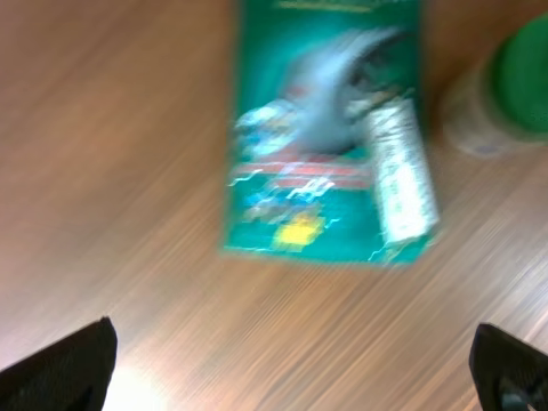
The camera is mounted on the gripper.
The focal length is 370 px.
Determine whether point (80, 258) is located at a distance greater than 5 inches from the camera. -> Yep
How far away from the viewer does point (231, 349) sit? Answer in inches. Reply in plain English. -> 10.8 inches from the camera.
depth of point (405, 356)
Answer in inches. Reply in plain English. -> Around 10.6 inches.
camera to point (348, 139) distance pls
Answer in inches. Reply in plain English. -> Estimated at 10.2 inches.
Which would the camera see as farther away: point (23, 211) or point (409, 135)? Reply in plain English. -> I think point (23, 211).
Point (244, 23) — depth? Answer in inches. Reply in plain English. -> Looks like 10.9 inches.
